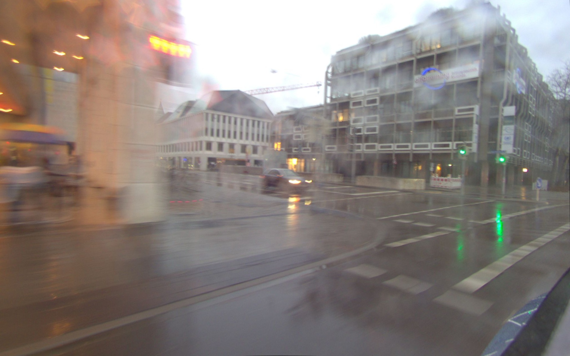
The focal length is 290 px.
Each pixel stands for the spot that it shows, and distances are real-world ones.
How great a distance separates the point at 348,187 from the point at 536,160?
149 ft

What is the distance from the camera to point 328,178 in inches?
1128

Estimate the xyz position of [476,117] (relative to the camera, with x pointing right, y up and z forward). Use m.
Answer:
(21.70, 6.09, 32.72)

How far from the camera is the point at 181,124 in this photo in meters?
78.5

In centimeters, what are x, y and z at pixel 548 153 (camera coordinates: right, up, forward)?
(5300, 411, 5844)

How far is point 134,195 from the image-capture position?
23.5ft

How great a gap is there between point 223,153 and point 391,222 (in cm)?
6344

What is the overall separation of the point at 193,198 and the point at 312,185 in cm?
1157

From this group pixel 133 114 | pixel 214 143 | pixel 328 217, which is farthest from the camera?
pixel 214 143

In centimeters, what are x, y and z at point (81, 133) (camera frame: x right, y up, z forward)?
(-1576, 315, 2330)

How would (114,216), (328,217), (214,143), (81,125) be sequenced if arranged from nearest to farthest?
(114,216), (328,217), (81,125), (214,143)

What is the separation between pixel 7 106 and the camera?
1749 centimetres

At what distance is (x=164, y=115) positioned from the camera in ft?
24.9

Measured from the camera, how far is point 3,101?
52.2 feet

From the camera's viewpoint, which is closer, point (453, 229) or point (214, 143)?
point (453, 229)

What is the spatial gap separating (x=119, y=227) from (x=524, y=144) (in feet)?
196

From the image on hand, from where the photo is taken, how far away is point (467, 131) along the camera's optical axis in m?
42.5

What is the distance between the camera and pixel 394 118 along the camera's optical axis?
43.4 m

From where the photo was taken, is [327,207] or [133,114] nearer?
[133,114]

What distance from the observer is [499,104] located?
36630 mm

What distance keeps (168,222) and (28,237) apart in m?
2.69

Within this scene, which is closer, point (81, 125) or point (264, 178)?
point (264, 178)

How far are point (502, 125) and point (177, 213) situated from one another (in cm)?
3787
